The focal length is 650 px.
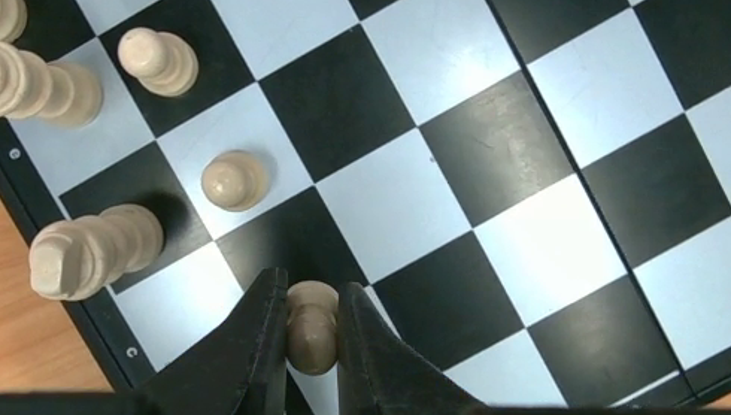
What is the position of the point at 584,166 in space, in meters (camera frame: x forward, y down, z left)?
(0.178, -0.011, -0.058)

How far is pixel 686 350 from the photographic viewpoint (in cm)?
18.5

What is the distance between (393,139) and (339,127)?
0.58 inches

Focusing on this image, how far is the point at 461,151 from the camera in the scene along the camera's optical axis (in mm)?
176

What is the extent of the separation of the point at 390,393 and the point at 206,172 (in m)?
0.08

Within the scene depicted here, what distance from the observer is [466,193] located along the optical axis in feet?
0.58

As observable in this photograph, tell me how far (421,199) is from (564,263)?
0.142ft

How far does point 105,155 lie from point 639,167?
0.14 metres

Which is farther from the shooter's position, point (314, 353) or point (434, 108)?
point (434, 108)

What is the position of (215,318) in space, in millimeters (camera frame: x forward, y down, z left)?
(176, 31, 42)

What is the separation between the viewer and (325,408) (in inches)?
7.09

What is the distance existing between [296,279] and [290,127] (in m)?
0.04

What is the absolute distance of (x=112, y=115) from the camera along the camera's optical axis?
169mm

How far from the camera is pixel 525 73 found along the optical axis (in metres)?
0.17

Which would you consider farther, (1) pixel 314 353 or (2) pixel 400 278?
(2) pixel 400 278

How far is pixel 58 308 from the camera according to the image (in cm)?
18.9

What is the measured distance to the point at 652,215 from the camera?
181 millimetres

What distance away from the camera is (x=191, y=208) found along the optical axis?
17.3 centimetres

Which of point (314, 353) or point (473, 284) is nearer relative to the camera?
point (314, 353)

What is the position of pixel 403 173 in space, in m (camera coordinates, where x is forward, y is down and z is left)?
(0.175, -0.009, -0.010)
